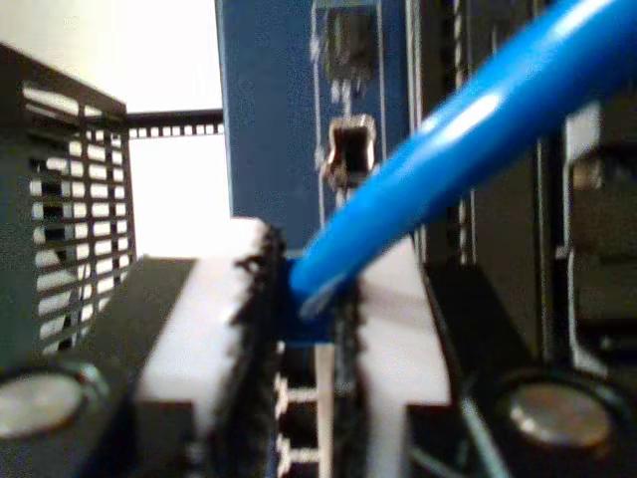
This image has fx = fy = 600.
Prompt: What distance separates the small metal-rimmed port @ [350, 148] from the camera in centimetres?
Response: roughly 15.5 cm

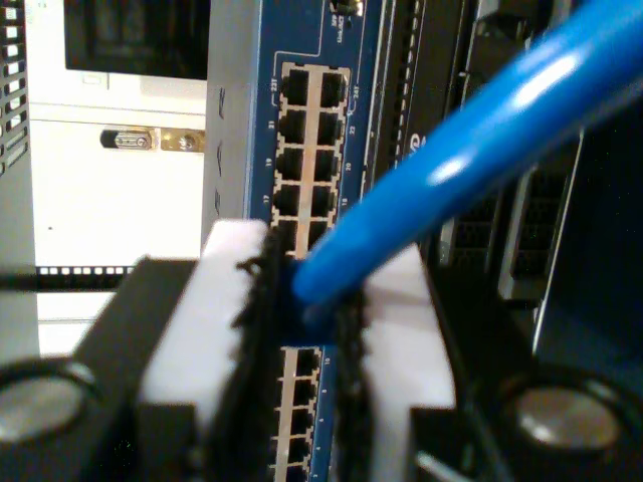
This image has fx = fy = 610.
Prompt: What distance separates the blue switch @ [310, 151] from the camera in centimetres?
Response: roughly 23.8 cm

